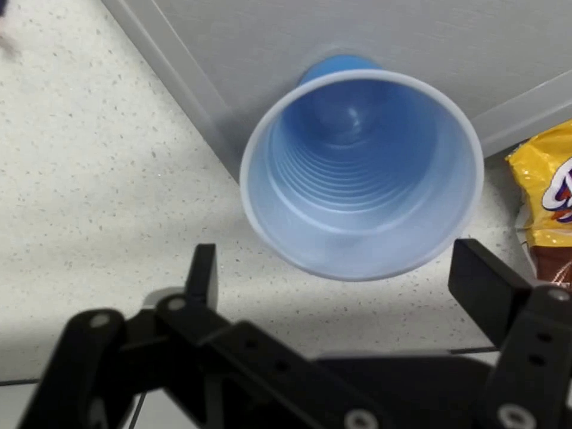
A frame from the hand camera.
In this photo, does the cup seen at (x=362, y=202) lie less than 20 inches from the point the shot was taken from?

Yep

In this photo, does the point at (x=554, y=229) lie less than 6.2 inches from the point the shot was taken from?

Nope

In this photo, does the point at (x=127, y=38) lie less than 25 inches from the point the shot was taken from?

Yep

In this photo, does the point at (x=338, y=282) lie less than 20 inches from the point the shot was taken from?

Yep

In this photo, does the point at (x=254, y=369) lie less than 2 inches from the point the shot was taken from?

Nope

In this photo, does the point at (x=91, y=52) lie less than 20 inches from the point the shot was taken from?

Yep

